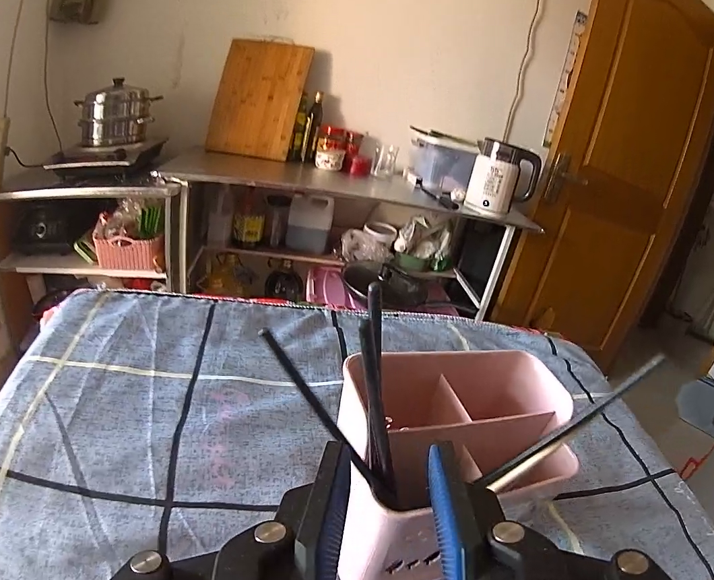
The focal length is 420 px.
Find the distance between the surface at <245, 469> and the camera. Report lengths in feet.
1.0
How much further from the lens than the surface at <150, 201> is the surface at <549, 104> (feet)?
1.2
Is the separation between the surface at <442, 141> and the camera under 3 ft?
no
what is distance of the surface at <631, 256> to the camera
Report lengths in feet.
4.9
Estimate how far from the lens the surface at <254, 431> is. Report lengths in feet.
1.1
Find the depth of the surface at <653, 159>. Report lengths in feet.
4.2
